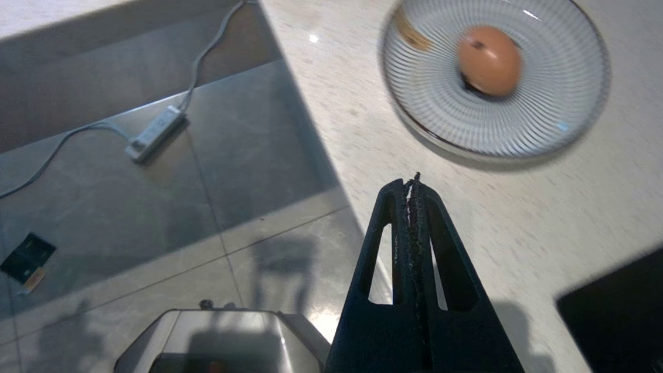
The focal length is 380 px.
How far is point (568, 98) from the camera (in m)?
0.302
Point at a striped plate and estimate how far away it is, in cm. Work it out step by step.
Location: (556, 112)
Edges: (384, 81), (608, 81)
Apparent span = 608 - 384 = 224 px
Actual span: about 18.2 cm
Depth = focal length * actual span / apparent span = 380 * 18.2 / 224 = 30.9 cm
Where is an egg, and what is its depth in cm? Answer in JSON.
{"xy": [489, 60], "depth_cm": 29.6}
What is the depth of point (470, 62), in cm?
30.2
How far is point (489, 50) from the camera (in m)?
0.296
